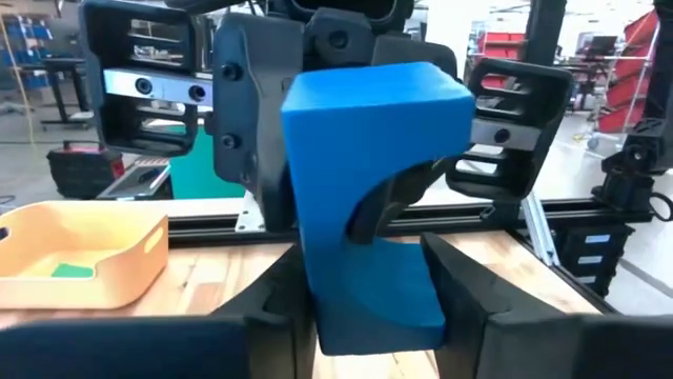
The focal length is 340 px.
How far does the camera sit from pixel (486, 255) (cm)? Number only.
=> 50.6
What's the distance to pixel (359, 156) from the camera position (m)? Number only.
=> 0.061
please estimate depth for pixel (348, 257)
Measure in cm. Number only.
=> 7.7
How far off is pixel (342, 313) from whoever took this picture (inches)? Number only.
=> 3.1
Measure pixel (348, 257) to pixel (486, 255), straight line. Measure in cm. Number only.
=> 48.8
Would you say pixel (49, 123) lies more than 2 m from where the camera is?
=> yes
